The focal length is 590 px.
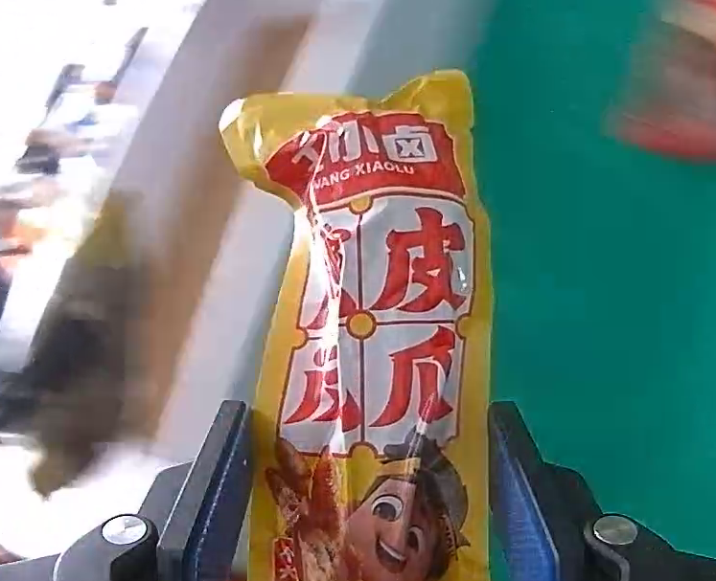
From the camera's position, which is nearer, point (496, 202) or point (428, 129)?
point (428, 129)

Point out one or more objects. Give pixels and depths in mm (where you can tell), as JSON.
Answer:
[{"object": "green tabletop", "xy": [707, 397], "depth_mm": 242}, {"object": "white box", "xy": [275, 242]}]

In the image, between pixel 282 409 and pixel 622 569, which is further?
pixel 282 409

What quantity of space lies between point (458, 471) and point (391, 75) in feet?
1.00

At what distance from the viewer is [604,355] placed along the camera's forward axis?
28.5 cm

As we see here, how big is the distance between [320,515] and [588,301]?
0.23m

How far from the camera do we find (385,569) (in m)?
0.10

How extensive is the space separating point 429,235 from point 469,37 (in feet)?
1.16

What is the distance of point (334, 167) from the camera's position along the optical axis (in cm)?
12.9

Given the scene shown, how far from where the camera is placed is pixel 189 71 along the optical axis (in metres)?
0.58

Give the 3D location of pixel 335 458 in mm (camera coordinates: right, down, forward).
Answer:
(-4, 32, 110)

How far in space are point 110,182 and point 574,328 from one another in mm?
451

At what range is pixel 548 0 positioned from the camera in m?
0.39

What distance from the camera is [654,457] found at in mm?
251

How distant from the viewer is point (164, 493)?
0.09 meters

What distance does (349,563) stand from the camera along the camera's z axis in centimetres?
10.4

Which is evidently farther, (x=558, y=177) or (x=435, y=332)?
(x=558, y=177)

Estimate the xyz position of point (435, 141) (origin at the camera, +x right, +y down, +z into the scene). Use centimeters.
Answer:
(1.8, -3.4, 13.1)
